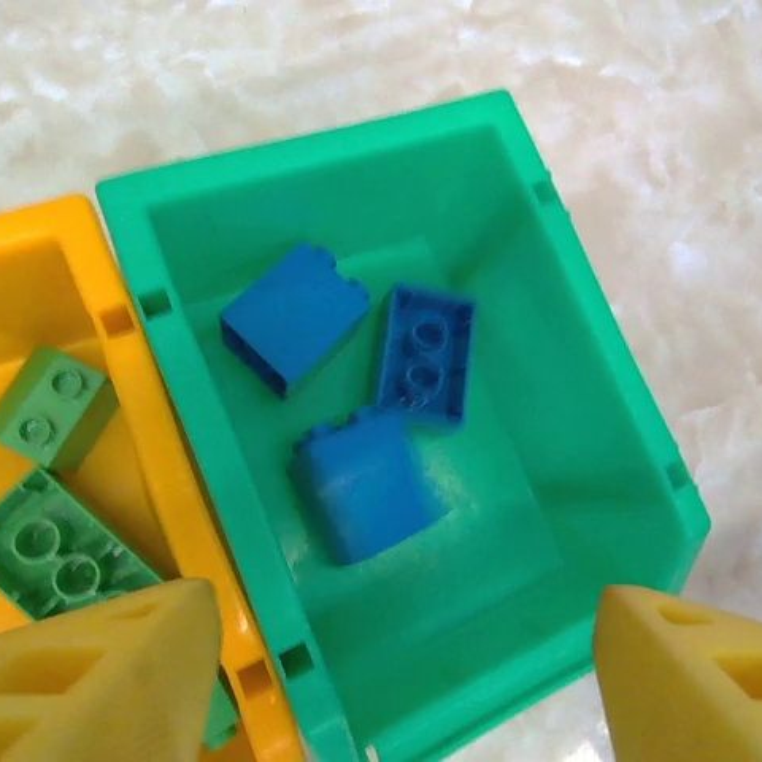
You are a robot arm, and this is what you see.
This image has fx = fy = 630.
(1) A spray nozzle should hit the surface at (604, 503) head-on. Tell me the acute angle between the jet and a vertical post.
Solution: ~87°.
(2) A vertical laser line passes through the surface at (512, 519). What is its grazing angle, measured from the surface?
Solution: ~90°.
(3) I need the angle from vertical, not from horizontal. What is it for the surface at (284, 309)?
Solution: ~88°.
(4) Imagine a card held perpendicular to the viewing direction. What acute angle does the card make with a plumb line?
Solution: ~74°.
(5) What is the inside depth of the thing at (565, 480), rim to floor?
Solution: ~3.1 inches.
